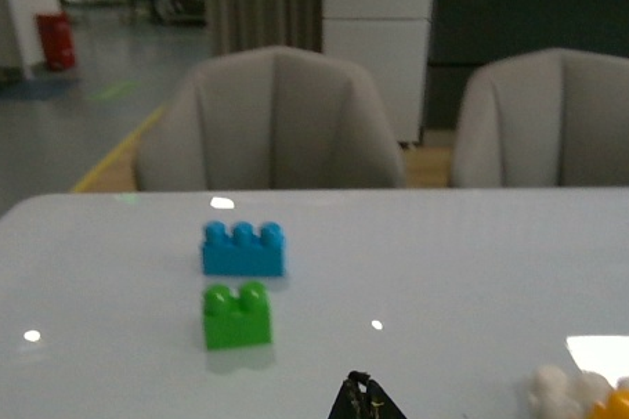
[request] Jaw opening for the block near (x=242, y=253)? (in mm) Just the number.
[reply] 60
[request] The block near (x=242, y=253) — real length? (in mm) Just the number.
[reply] 91
[request] How far away does the block near (x=242, y=253) sit from the point where this was shot? (in mm) Just the number.
[reply] 617
